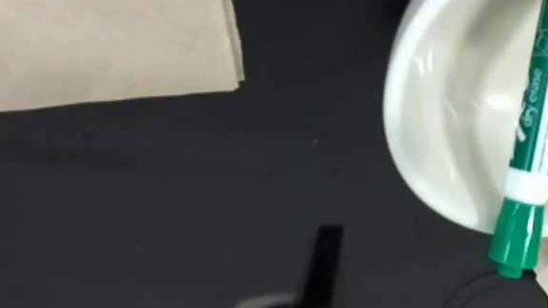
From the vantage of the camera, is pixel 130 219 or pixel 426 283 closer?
pixel 130 219

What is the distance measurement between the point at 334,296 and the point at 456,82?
15.0 centimetres

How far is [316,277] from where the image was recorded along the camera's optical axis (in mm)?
131

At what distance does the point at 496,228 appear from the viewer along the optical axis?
0.24m

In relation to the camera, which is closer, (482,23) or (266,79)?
(482,23)

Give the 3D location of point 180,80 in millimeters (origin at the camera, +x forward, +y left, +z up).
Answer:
(281, 35, 28)

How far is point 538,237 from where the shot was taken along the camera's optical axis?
0.23m

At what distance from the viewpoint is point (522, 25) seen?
10.19 inches

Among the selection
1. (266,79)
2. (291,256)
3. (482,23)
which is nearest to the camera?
(482,23)

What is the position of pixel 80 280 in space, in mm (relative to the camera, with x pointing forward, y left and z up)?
(352, 90, -60)

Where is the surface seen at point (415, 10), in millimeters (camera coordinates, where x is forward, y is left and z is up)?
(204, -42, 42)

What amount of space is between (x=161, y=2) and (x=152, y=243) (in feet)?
0.40

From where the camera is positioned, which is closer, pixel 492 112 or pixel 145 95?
pixel 492 112

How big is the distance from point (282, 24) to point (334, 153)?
66mm

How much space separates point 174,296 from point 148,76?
0.13 metres

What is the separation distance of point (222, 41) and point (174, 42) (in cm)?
1.7

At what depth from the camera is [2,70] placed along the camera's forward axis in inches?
10.99

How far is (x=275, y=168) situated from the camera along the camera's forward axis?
1.019 ft

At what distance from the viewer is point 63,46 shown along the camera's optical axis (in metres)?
0.27

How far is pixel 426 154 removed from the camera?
23.5 centimetres

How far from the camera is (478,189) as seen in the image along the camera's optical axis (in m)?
0.25

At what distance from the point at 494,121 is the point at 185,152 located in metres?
0.13

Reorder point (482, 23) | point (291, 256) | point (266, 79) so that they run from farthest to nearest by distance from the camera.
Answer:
point (291, 256)
point (266, 79)
point (482, 23)
